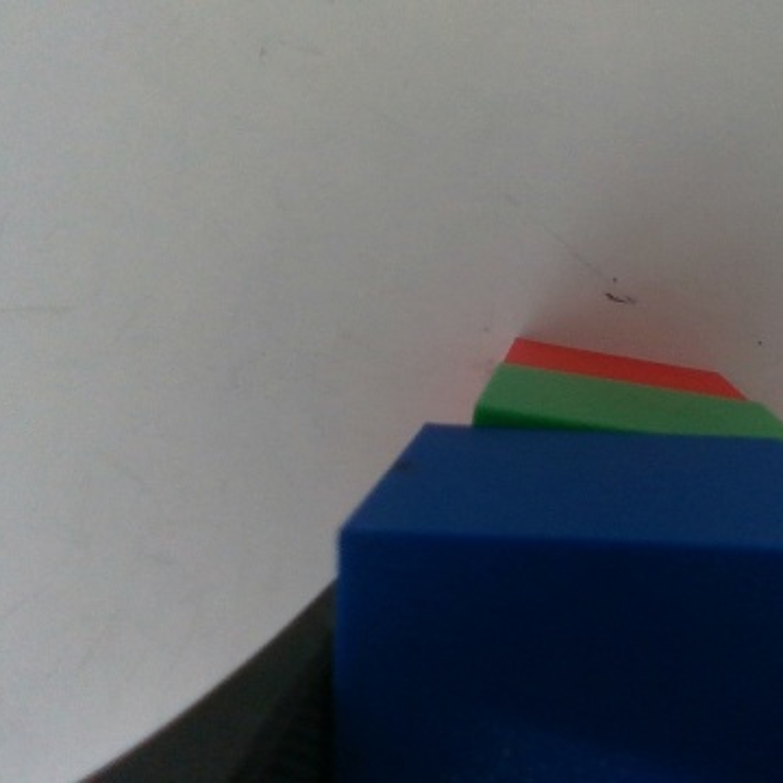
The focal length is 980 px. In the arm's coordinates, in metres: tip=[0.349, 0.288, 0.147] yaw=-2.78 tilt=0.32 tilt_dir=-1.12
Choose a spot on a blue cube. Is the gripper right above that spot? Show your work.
Blue cube: at (620, 588)
Going straight down, the gripper lands at: (589, 661)
Gap right in the image ≈ 0.003 m
Gap up in the image ≈ 0.016 m
Image right, in the arm's axes = (cos(yaw), sin(yaw)) = (cos(-2.78), sin(-2.78)) = (-0.935, -0.354)
Image up, in the arm's axes = (-sin(yaw), cos(yaw)) = (0.354, -0.935)
Move = gap right × image right + gap up × image up = 0.003 × (-0.935, -0.354) + 0.016 × (0.354, -0.935) = (0.003, -0.016) m
Target = tip + move = (0.349, 0.288) + (0.003, -0.016) = (0.352, 0.272) m
Length of the move = √(0.003² + (-0.016)²) = 0.016 m
Lined up (within 0.02 m)? 0.016 < 0.02, so yes
